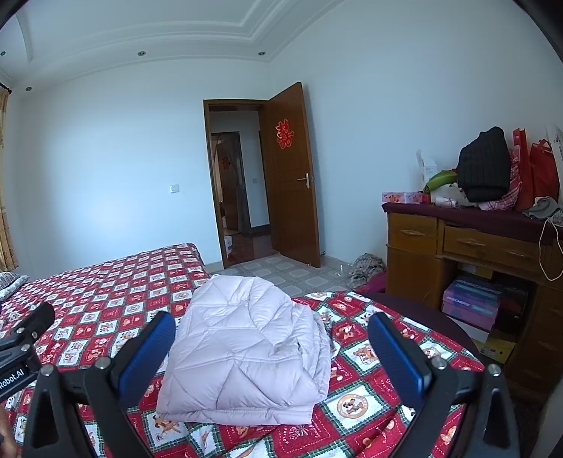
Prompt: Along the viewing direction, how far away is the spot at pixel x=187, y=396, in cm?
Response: 23.9cm.

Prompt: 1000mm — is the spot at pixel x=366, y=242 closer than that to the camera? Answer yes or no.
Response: No.

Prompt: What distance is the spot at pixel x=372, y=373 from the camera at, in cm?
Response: 29.7cm.

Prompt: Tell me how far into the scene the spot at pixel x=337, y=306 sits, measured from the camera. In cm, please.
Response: 53.6cm.

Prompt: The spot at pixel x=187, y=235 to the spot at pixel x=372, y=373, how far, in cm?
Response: 245.0cm.

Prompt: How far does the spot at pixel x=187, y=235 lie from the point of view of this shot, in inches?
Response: 95.6in.

